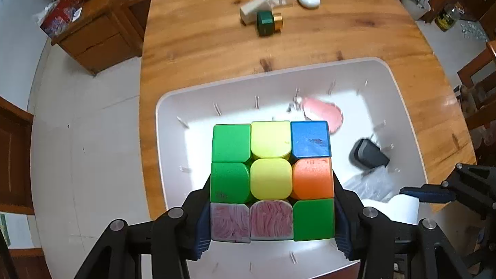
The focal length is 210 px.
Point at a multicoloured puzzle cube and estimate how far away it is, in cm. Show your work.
Position in the image: (271, 180)
Edges: (210, 182), (333, 180)
Size in the image = √((333 - 210)² + (182 - 180)²) = 123 px
Actual size ≈ 5.2 cm
Depth = focal length · actual size / size in the image = 210 · 5.2 / 123 = 8.9 cm
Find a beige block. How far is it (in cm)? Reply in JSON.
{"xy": [252, 9], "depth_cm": 34.1}
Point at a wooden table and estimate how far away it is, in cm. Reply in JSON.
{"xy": [209, 37], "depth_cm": 36.2}
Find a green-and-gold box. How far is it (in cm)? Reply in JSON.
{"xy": [269, 23], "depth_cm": 33.4}
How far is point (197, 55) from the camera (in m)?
0.35
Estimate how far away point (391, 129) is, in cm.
27.0
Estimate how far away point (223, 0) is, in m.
0.40
